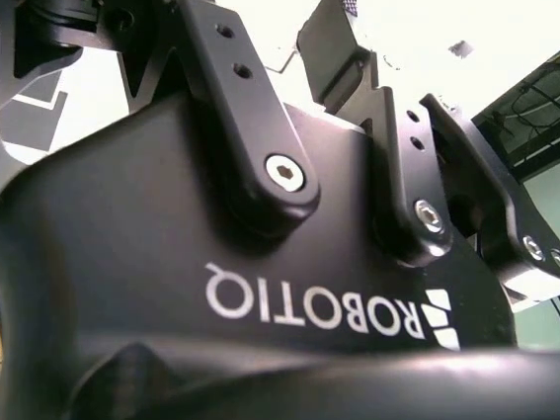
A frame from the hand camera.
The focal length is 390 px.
Query: What's the distance to pixel (x=299, y=117) from the camera position? I need it in mm. No need to be exact. Format: JSON
Result: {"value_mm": 98}
Query: Work out how far pixel (x=28, y=191) is from the camera's viewpoint. I need it in mm. No need to be exact. Format: JSON
Result: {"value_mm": 59}
Query: Determine whether pixel (x=557, y=91) or pixel (x=502, y=236) is closer to the camera. Format: JSON
Result: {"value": "pixel (x=502, y=236)"}
Query: Tell me the distance from the viewpoint to pixel (x=319, y=206). I need it in mm. No need to be exact. Format: JSON
Result: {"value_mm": 84}
Query: Tell me the distance between the camera and pixel (x=515, y=31). I need it in mm. No need to be exact. Format: JSON
Result: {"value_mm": 171}
Query: Tell me the distance from the viewpoint to pixel (x=48, y=264). I need it in mm. No need to be exact. Format: JSON
Result: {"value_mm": 55}
Query: Compute the norm of the vector from pixel (x=28, y=191) to pixel (x=48, y=264). I need it in mm. No need to be exact. Format: JSON
Result: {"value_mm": 13}
